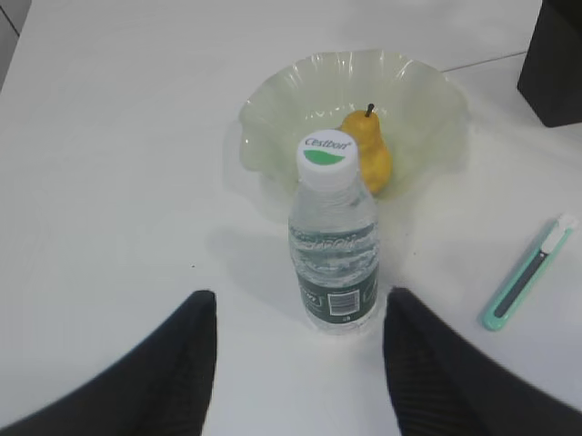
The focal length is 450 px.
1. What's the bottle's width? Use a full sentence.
From the image, the width of the bottle is estimated at 5.4 cm.
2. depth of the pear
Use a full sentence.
From where the picture was taken, the pear is about 38.8 cm away.
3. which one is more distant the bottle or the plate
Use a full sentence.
Of the bottle and the plate, the one with the larger depth is the plate.
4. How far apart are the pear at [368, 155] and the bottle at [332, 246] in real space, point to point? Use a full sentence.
The pear and the bottle are 15.1 cm apart.
